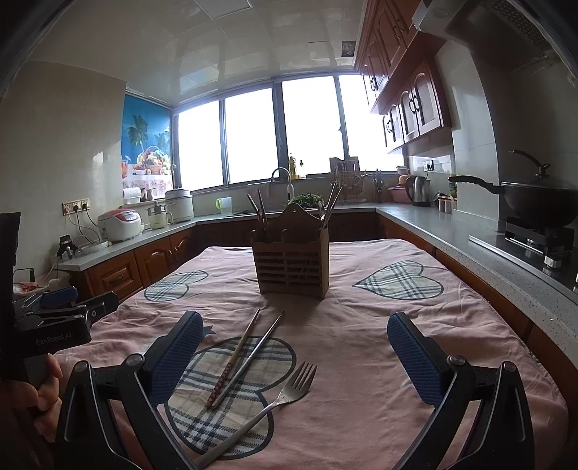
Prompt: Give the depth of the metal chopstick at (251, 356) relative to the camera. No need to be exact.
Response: around 28 cm

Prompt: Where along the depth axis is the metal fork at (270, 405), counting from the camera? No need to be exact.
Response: around 19 cm

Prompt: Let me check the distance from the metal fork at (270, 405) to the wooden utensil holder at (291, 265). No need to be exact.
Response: around 28 cm

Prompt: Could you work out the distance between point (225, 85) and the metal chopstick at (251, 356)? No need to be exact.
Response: around 273 cm

